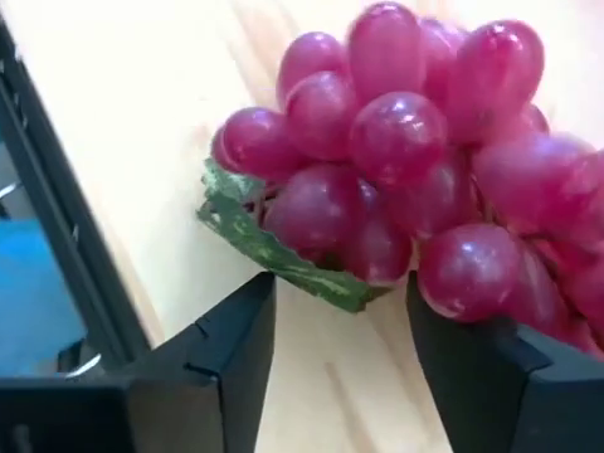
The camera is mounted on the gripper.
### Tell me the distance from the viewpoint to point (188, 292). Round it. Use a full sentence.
The range from the camera to point (188, 292) is 14 cm.

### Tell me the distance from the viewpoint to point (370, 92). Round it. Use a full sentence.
The range from the camera to point (370, 92) is 9 cm.

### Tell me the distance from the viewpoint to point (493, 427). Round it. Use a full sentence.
The range from the camera to point (493, 427) is 7 cm.

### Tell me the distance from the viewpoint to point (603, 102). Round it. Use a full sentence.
The range from the camera to point (603, 102) is 11 cm.

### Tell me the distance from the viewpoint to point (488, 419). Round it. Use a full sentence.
The range from the camera to point (488, 419) is 7 cm.

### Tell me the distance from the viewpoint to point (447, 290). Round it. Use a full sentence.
The range from the camera to point (447, 290) is 8 cm.

